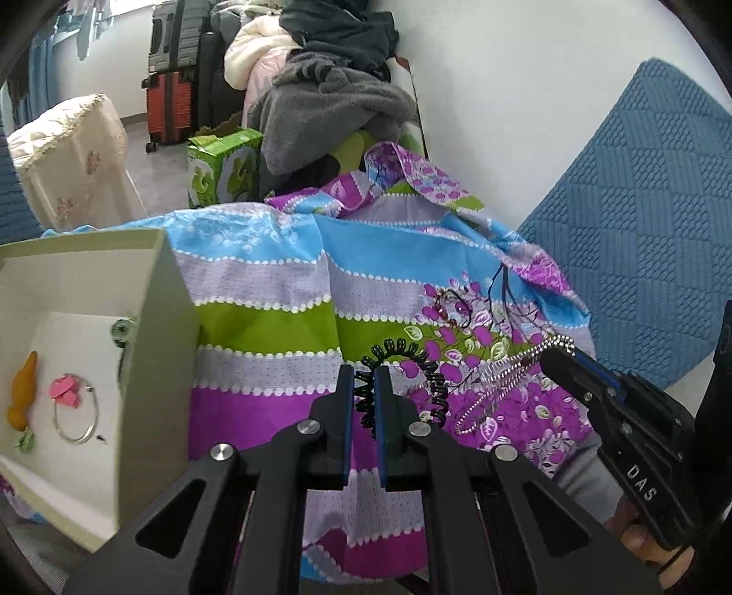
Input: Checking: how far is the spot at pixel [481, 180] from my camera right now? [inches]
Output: The depth is 21.9 in.
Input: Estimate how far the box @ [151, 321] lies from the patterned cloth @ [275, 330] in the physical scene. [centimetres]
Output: It comes to 12.4 cm.
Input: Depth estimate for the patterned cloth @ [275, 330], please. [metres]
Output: It's about 0.233 m away.
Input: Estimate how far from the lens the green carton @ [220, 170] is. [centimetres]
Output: Somewhere near 53.1 cm.
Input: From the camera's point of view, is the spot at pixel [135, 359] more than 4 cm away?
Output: yes
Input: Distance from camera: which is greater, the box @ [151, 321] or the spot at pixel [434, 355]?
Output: The spot at pixel [434, 355] sits farther back.
